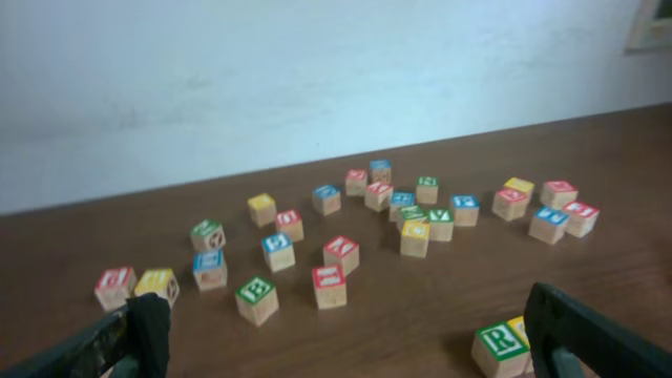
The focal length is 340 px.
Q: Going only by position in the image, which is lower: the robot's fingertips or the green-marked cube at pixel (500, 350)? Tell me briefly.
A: In the image, the green-marked cube at pixel (500, 350) appears lower than the robot's fingertips.
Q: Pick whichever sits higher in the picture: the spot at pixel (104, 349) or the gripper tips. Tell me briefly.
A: In the picture, the gripper tips appear higher than the spot at pixel (104, 349).
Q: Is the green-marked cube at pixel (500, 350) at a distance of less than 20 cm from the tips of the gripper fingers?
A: no
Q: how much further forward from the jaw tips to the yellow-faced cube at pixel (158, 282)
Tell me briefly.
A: Roughly 20.6 cm ahead of the tips.
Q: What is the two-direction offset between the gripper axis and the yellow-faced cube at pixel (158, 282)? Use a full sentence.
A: It's 18.8 cm left and 17.3 cm down in the gripper's frame.
